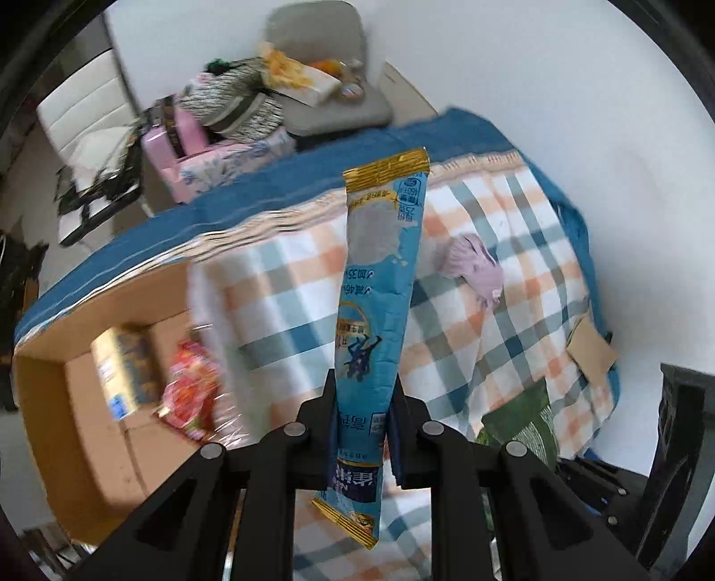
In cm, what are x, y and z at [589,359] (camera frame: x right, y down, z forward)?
(45.8, 11.0, 39.7)

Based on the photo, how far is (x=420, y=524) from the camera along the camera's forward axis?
29.3cm

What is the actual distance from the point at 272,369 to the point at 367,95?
1.060 meters

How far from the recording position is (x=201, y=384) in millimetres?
263

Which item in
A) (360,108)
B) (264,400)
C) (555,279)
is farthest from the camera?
(360,108)

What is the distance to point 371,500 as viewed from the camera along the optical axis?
10.0 cm

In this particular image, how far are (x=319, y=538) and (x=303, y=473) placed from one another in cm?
33.6

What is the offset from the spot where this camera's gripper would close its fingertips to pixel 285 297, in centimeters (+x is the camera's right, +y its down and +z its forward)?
(-9.2, -4.3, 20.3)

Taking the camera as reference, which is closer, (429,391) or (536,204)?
(429,391)

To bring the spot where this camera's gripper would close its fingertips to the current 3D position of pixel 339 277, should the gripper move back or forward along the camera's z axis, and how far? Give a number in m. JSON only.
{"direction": "forward", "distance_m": 0.221}

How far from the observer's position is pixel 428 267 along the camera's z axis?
1.219ft

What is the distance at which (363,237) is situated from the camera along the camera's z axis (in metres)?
0.094

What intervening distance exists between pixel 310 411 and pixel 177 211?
1.321 feet

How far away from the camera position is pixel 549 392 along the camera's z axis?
0.387 m

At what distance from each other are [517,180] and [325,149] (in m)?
0.366

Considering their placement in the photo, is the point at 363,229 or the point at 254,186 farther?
the point at 254,186

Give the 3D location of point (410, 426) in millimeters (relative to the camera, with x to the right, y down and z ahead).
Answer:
(17, 40, 83)

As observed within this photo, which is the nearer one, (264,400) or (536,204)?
(264,400)

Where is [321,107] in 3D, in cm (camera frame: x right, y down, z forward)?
(-14.0, -71.9, 80.2)

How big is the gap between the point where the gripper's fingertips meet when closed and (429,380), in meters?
0.239

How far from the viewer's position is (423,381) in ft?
1.116

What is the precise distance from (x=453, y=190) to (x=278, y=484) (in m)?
0.445

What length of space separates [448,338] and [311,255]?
0.215m

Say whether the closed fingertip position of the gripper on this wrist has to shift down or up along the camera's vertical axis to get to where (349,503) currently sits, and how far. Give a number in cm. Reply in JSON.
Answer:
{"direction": "down", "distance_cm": 5.4}

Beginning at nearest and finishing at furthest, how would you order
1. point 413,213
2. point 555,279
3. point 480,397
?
point 413,213
point 480,397
point 555,279

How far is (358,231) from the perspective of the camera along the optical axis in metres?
0.096

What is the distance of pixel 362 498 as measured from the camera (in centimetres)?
9.8
